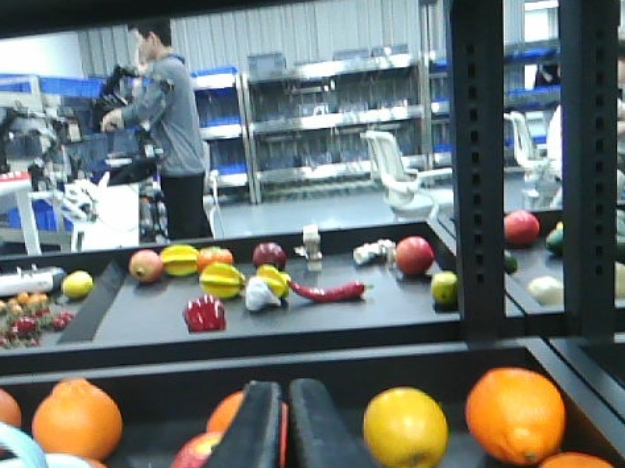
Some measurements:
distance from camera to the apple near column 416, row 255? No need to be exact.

1.3 m.

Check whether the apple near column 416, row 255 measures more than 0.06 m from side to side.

Yep.

